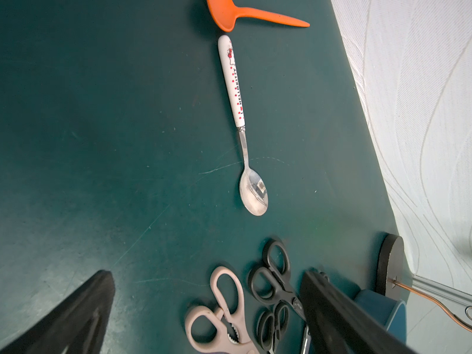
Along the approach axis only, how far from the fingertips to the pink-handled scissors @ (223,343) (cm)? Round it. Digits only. 5
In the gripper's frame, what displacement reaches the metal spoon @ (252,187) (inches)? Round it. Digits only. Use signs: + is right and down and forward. +2, +1, +5
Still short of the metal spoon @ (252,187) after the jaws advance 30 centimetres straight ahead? Nope.
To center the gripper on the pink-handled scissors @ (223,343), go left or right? right
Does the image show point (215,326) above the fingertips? Nope.
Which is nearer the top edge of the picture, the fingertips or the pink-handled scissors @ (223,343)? The fingertips.
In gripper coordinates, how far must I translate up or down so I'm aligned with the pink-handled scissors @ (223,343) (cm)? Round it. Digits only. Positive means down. +17
